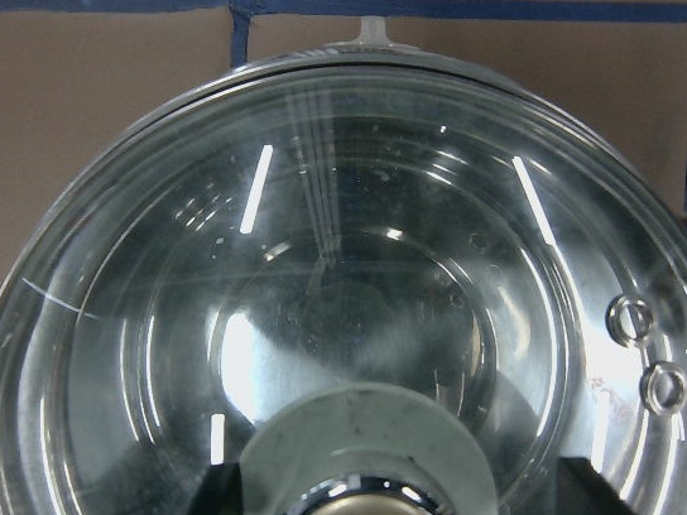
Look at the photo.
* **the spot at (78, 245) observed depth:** 0.178 m
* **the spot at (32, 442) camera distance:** 0.185 m
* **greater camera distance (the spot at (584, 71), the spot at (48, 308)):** the spot at (584, 71)
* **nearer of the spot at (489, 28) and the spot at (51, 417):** the spot at (51, 417)
